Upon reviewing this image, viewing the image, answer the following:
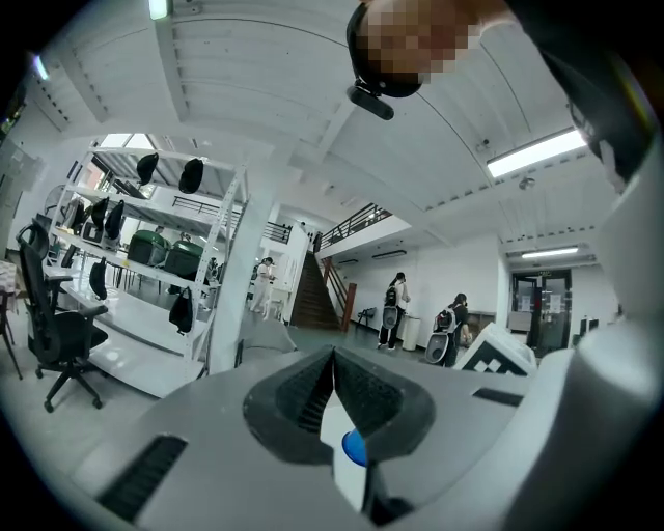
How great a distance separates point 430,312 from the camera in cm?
306.8

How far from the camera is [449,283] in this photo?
9.303 feet

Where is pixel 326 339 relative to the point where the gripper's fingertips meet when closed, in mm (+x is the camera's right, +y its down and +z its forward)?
(-70, 1315, 2735)

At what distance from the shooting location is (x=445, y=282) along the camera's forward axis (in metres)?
2.929

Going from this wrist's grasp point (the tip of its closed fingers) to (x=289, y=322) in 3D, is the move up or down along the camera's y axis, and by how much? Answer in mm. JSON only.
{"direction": "down", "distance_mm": 1150}

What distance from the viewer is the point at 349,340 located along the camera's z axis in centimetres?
305.3

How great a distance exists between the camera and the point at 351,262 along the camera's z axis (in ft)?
18.891

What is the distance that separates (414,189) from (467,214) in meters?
1.069

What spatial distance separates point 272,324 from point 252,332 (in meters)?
0.208

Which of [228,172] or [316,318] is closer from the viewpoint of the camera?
[228,172]

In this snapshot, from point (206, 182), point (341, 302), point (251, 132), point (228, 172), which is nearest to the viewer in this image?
point (228, 172)

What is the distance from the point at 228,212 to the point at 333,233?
4.724 m

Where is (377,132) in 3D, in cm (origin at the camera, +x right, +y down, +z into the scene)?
(51.9, -148.9, 135.5)

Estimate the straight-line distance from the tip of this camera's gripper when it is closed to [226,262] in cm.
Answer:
152.0

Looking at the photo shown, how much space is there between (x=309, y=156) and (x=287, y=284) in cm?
284.6

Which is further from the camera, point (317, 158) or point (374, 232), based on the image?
point (374, 232)

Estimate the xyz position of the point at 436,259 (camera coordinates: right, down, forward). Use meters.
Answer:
(2.480, -0.197, 3.235)

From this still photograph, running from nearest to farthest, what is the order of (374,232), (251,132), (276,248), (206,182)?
1. (206,182)
2. (251,132)
3. (374,232)
4. (276,248)

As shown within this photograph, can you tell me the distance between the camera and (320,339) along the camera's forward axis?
9.125 feet

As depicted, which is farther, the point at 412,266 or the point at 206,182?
the point at 412,266

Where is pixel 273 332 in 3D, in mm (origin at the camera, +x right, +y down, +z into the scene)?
(-542, 621, 1406)

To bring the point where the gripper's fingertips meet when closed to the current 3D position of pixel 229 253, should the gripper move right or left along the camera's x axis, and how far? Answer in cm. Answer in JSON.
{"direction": "left", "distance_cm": 92.7}

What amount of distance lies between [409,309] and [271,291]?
131.10 inches

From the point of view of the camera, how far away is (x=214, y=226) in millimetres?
853

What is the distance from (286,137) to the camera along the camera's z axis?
1563 mm

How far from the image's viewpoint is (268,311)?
341.7 cm

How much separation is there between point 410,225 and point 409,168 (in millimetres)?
1185
